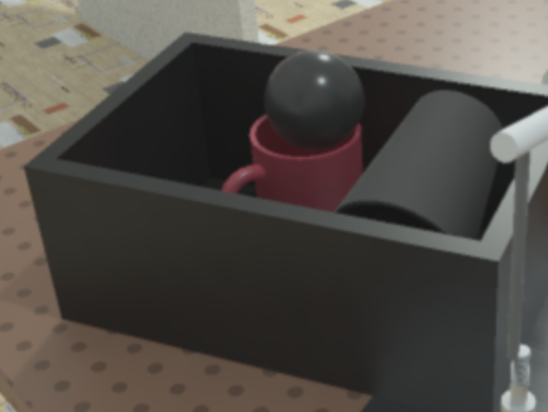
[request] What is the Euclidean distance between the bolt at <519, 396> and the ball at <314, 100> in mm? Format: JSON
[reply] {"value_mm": 492}
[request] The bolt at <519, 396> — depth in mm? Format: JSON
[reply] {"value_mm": 244}
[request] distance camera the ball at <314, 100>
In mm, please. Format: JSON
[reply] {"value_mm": 722}
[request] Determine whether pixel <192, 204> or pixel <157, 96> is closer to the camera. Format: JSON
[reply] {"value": "pixel <192, 204>"}
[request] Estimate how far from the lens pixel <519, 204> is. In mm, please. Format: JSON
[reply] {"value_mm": 216}
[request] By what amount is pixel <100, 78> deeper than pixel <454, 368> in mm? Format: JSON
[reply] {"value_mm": 2252}
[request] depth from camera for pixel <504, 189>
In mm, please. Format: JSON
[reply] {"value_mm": 781}
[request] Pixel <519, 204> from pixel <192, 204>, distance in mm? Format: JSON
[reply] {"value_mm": 451}
